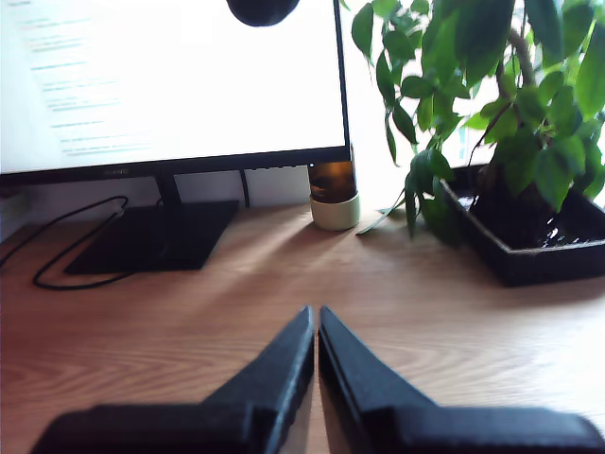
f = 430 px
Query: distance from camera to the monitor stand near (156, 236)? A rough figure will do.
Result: 55cm
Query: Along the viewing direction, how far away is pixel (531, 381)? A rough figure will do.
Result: 30cm
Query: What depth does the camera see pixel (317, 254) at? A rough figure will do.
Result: 48cm
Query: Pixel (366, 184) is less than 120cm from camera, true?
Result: Yes
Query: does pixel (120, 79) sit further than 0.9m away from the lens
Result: No
